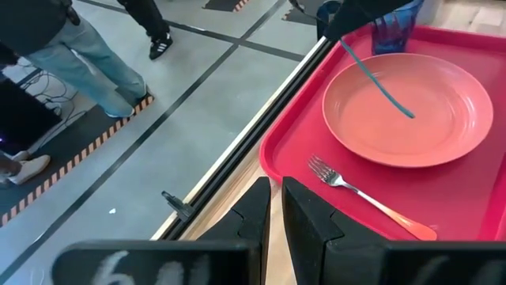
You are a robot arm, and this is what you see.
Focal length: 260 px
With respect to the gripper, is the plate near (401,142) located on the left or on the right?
Right

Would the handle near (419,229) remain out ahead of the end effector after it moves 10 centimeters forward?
Yes

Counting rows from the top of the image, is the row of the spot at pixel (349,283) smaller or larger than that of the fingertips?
Larger

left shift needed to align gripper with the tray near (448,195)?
No

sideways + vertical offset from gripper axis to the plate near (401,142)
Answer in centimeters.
Right: 22.9 centimeters, down: 8.3 centimeters

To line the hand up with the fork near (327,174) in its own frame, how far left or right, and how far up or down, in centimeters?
Right: 10.9 centimeters, down: 13.4 centimeters

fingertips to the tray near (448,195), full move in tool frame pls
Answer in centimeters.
Right: 26.5 centimeters, down: 13.5 centimeters, forward: 21.9 centimeters

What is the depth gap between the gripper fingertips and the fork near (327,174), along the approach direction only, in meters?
0.284 meters

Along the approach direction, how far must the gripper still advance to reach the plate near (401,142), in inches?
11.8 inches

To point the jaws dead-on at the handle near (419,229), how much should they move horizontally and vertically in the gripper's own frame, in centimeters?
Right: 21.2 centimeters, down: 17.0 centimeters

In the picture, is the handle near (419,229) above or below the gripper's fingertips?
Below

